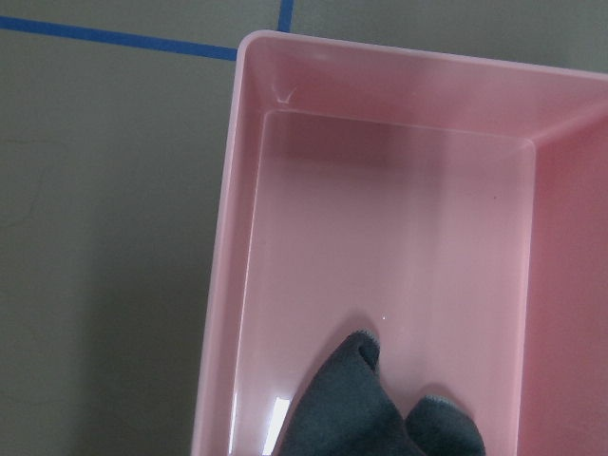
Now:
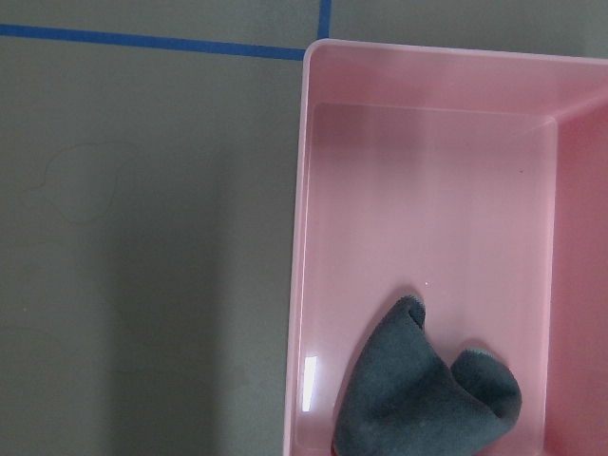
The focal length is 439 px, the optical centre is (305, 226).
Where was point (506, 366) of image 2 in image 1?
[471, 418]
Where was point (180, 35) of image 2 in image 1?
[125, 29]
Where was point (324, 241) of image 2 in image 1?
[270, 264]
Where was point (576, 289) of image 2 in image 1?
[551, 333]
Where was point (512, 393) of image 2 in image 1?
[475, 451]
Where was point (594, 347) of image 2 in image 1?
[569, 402]
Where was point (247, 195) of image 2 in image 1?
[187, 207]
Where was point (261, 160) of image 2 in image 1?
[205, 169]
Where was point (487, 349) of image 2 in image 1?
[450, 397]
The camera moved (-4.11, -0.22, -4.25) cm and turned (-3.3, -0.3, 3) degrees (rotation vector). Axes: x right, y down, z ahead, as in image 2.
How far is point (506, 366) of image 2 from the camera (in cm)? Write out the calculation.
Match in image 1: (471, 418)
Lens distortion: small
With the camera's turn undone = (471, 418) rotated by (3.3, 0.3, -3) degrees = (479, 380)
Shift in x = 479 - 506 = -27 px
Pixels from centre = 479 - 305 = 174 px
Depth = (focal length * move right - pixels from centre * move ahead) / shift = (439 * (-4.11) - 174 * (-4.25)) / (-27) = (-1804.29 - (-739.5)) / (-27) = -1064.79 / (-27) = 39.4 cm
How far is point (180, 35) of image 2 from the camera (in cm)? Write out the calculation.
Match in image 1: (125, 29)
Lens distortion: small
With the camera's turn undone = (125, 29) rotated by (3.3, 0.3, -3) degrees = (112, 8)
Shift in x = 112 - 180 = -68 px
Pixels from centre = 112 - 305 = -193 px
Depth = (focal length * move right - pixels from centre * move ahead) / shift = (439 * (-4.11) - (-193) * (-4.25)) / (-68) = (-1804.29 - 820.25) / (-68) = -2624.54 / (-68) = 38.6 cm
